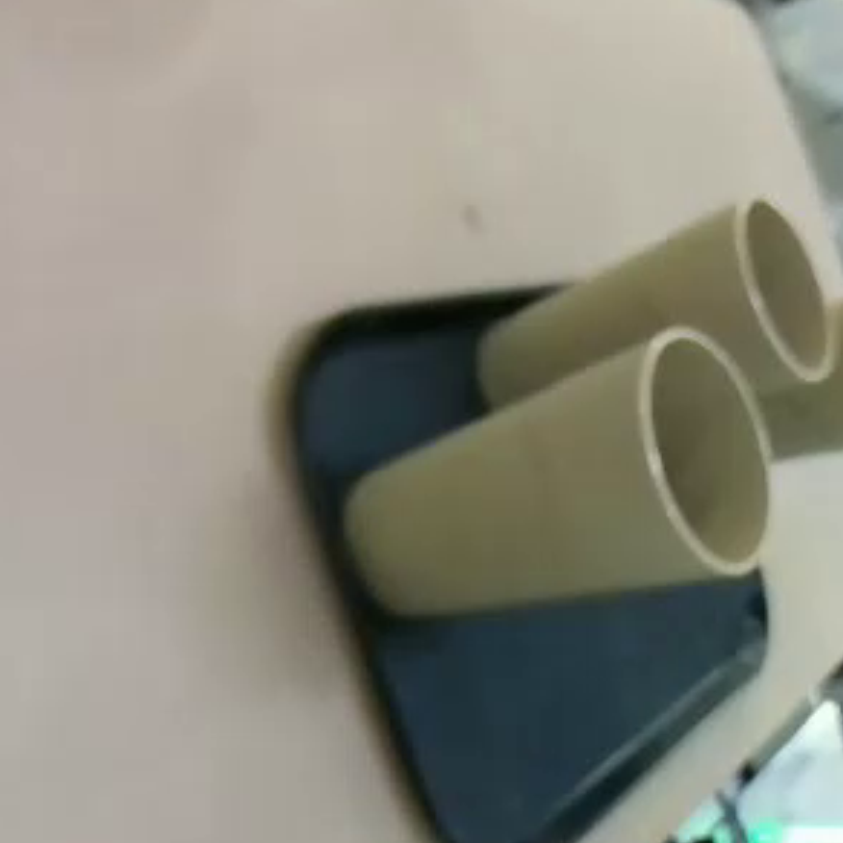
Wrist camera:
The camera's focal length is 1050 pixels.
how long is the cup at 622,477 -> Roughly 16.8 centimeters.
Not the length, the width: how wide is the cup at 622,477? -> 7.4 centimeters wide.
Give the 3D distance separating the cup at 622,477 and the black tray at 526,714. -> Around 19.2 centimeters.
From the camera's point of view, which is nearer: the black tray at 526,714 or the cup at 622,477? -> It's the cup.
